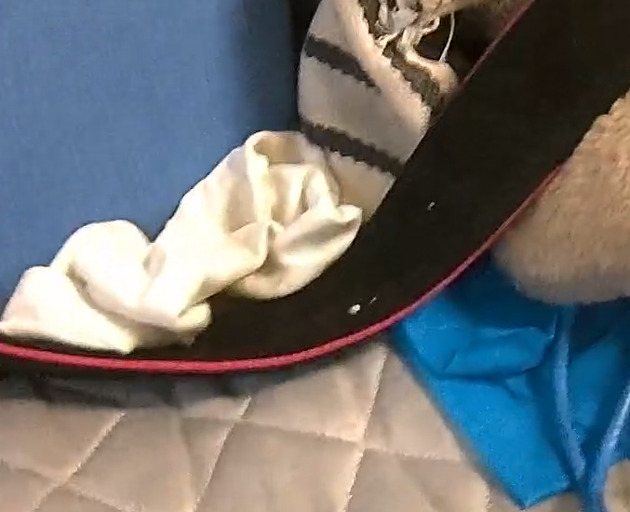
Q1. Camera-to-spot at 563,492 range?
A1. It's about 0.191 m away.

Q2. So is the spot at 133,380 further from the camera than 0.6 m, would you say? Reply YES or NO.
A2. NO.

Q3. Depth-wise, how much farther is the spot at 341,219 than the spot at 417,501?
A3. Estimated 0.052 m.

